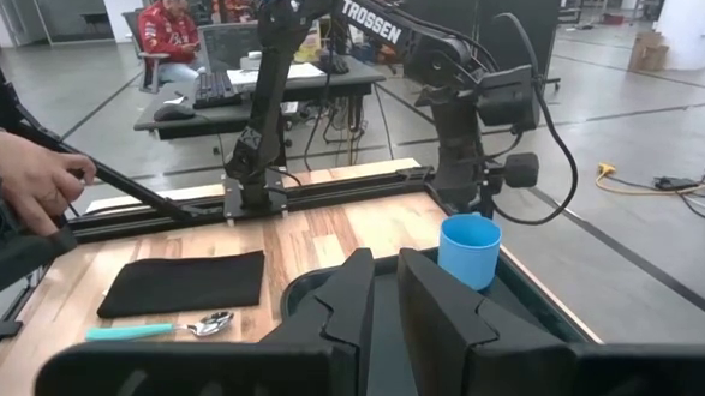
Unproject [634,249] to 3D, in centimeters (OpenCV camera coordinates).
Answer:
(148.0, 26.8, 204.7)

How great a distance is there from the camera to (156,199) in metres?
0.718

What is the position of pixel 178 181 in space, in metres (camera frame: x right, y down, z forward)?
(-1.230, -0.115, 2.731)

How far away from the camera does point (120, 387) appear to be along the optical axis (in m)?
0.036

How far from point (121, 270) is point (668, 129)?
4324mm

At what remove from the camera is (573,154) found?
309.7 cm

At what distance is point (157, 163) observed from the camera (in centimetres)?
300.1

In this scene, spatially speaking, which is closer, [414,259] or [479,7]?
[414,259]

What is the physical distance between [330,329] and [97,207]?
91.6cm

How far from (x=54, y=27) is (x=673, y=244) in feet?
23.033

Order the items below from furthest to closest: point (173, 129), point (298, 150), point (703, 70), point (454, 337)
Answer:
point (703, 70), point (298, 150), point (173, 129), point (454, 337)

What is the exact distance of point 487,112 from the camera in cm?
48.4

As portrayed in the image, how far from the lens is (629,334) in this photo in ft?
5.131

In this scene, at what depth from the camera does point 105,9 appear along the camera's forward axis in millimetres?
5167

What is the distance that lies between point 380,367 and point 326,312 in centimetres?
44.3

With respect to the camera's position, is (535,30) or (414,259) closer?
(414,259)

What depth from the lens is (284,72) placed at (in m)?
0.630
